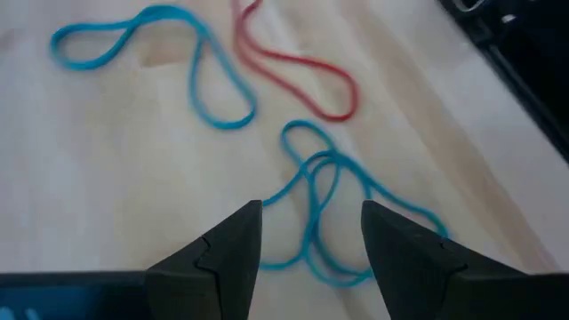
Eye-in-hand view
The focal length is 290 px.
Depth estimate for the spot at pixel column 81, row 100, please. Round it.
The depth is 5 inches.

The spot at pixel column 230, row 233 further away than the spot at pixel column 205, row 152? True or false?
False.

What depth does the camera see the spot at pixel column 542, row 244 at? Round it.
6 inches or so.

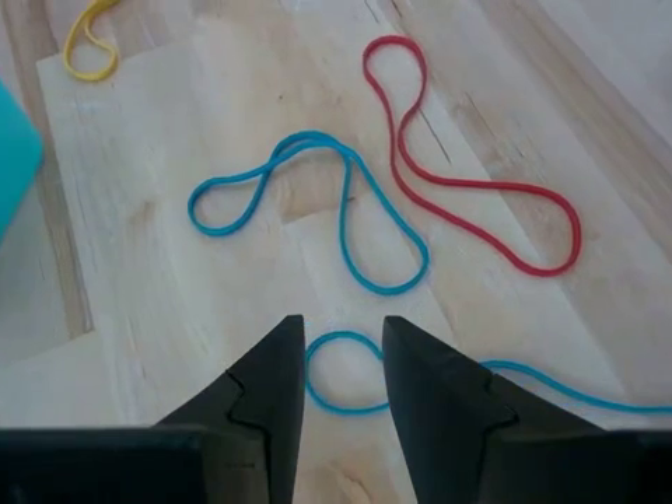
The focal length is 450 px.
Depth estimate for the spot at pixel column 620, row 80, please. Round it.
The depth is 8 inches.

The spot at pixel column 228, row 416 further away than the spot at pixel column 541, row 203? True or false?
False.

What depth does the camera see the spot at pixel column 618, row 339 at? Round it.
7 inches or so.

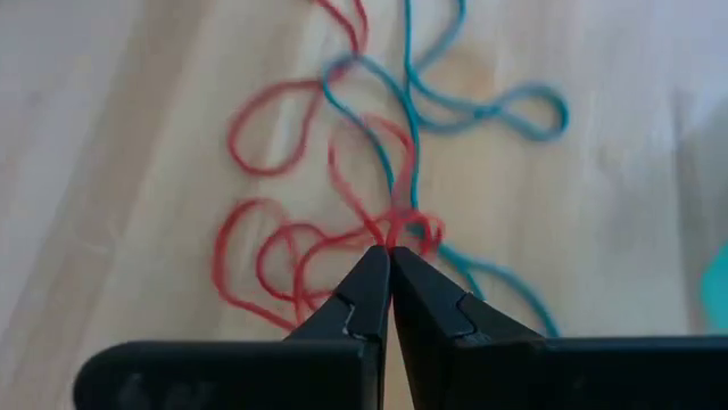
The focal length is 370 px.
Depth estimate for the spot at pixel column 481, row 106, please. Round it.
The depth is 7 inches.

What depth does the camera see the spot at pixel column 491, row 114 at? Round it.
6 inches or so.

